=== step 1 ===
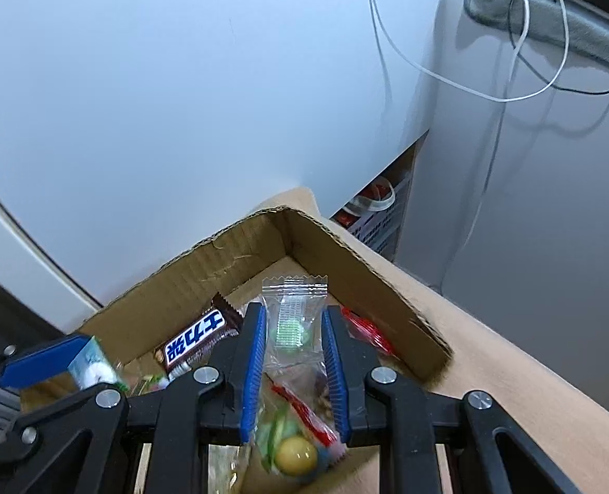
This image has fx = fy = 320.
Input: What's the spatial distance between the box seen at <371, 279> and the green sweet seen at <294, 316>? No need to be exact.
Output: 9cm.
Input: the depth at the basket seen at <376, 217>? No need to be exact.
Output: 69cm.
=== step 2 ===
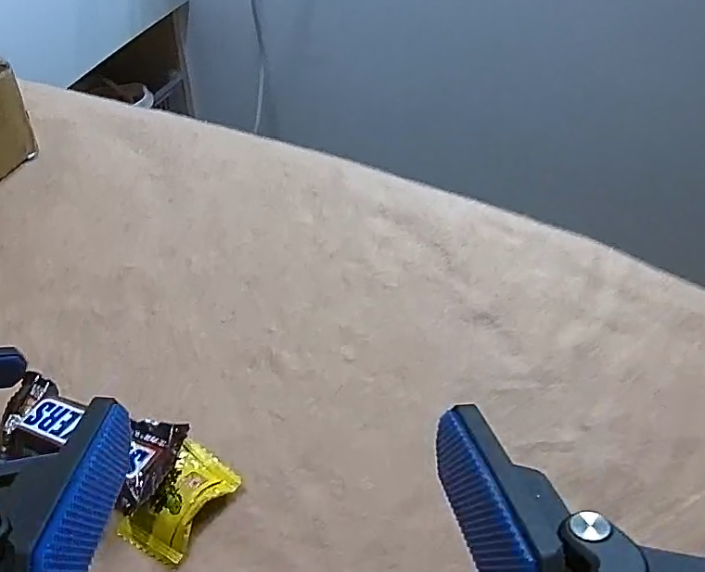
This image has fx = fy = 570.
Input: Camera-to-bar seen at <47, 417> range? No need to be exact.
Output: 19cm.
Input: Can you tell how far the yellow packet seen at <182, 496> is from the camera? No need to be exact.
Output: 19cm.
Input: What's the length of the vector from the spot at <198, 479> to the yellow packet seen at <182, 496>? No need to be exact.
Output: 1cm.
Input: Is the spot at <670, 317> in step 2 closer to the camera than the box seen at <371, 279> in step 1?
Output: No.
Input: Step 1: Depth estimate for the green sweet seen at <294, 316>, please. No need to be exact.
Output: 12cm.
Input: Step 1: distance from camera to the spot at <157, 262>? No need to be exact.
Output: 27cm.
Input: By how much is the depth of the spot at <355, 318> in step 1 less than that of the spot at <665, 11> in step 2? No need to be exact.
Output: 29cm.
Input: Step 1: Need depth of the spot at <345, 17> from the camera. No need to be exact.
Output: 27cm.
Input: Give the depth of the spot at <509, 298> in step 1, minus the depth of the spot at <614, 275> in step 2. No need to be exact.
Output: 41cm.
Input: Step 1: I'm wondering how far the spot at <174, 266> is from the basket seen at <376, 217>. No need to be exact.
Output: 54cm.
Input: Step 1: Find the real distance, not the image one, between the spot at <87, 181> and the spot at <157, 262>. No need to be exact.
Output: 11cm.
